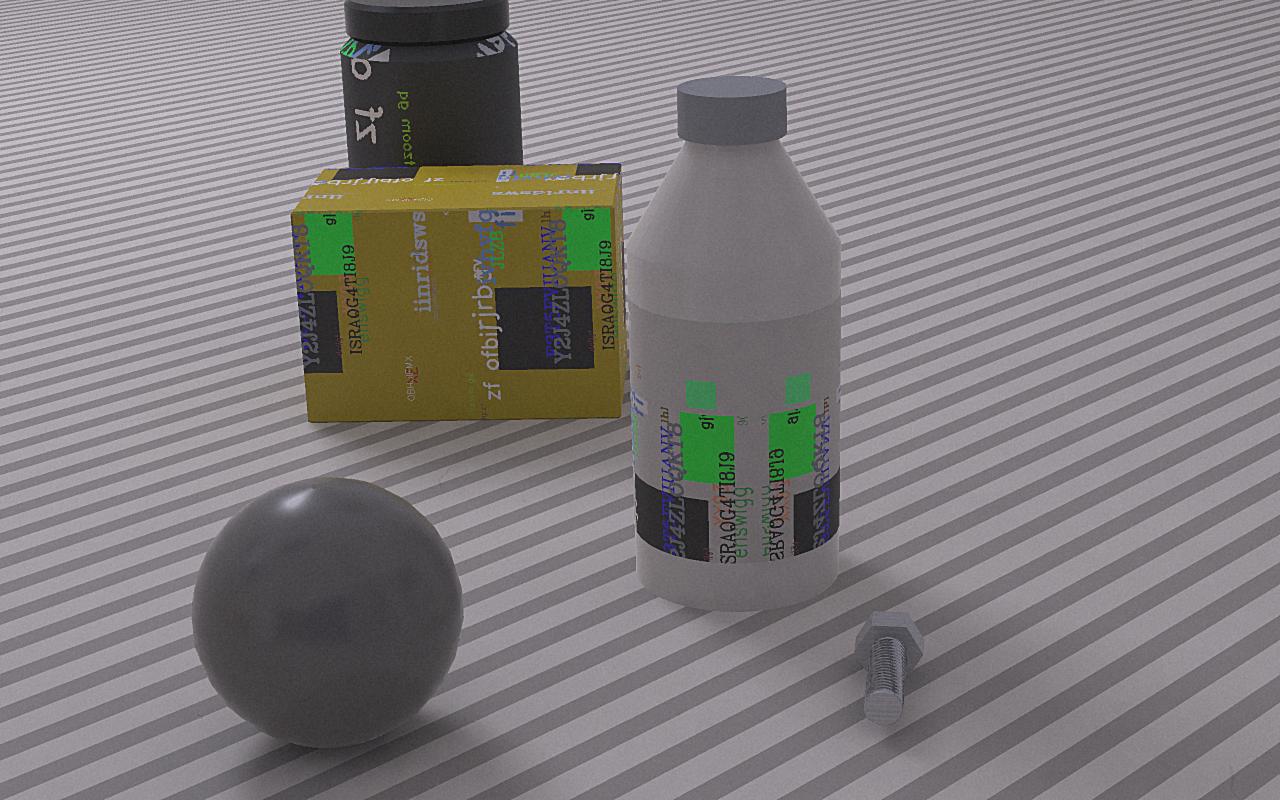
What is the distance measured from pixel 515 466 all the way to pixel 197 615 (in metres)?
0.209

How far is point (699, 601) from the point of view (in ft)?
1.924

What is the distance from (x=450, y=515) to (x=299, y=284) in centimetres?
11.7

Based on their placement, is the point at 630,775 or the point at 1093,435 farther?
the point at 1093,435

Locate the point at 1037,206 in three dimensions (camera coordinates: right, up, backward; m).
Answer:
(0.192, 0.094, -1.000)

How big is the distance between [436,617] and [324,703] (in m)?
0.033

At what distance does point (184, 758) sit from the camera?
0.514 metres

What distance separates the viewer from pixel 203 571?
0.501 metres

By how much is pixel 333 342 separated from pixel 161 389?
9.0cm

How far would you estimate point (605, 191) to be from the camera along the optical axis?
729mm

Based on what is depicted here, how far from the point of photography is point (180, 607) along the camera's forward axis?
1.960ft

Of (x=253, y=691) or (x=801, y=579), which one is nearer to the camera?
(x=253, y=691)

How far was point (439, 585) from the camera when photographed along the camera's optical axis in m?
0.499

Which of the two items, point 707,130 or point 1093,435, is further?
point 1093,435

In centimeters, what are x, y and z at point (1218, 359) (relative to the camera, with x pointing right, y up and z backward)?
(21.8, 1.5, -78.0)

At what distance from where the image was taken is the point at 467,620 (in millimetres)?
584

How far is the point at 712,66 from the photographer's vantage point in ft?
4.479

